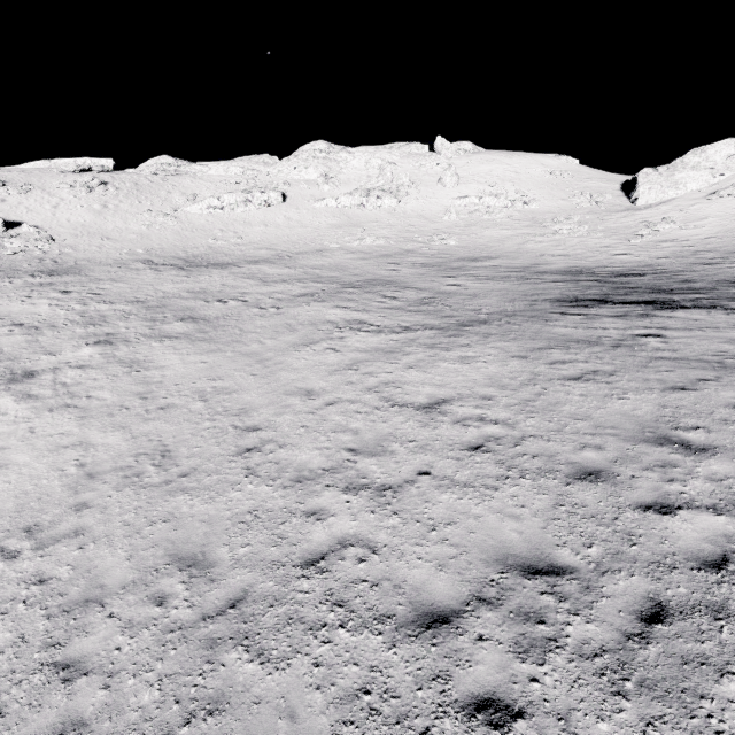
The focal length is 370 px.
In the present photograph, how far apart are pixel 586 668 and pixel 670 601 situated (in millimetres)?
1516

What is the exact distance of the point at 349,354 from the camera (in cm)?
1431

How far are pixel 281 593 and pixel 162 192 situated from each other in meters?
55.7

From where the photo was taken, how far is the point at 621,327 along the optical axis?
1329 centimetres

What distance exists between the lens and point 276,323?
1825 cm

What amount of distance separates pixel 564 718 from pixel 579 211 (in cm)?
5114

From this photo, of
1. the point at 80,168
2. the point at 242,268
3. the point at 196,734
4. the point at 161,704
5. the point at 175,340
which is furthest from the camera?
the point at 80,168

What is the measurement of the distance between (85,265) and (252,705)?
36.6 meters

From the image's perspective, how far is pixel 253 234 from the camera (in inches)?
1670

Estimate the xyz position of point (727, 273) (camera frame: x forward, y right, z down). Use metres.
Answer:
(22.72, 22.26, -5.79)

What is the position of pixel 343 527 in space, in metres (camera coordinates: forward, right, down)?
(6.98, -0.45, 3.04)

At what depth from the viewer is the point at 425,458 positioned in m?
8.31

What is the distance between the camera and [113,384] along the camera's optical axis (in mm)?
13961

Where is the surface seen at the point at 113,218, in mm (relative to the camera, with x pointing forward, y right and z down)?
(40938, -28336, -16567)

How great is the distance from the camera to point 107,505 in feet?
27.9

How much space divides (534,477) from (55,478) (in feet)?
38.8

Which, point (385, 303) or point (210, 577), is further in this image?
point (385, 303)

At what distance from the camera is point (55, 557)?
736 cm

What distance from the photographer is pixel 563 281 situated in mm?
22516

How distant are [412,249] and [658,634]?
36.4 meters

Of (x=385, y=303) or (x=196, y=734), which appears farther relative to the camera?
(x=385, y=303)

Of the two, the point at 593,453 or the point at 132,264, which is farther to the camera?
the point at 132,264

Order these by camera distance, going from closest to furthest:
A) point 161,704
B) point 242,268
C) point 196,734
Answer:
point 196,734 → point 161,704 → point 242,268
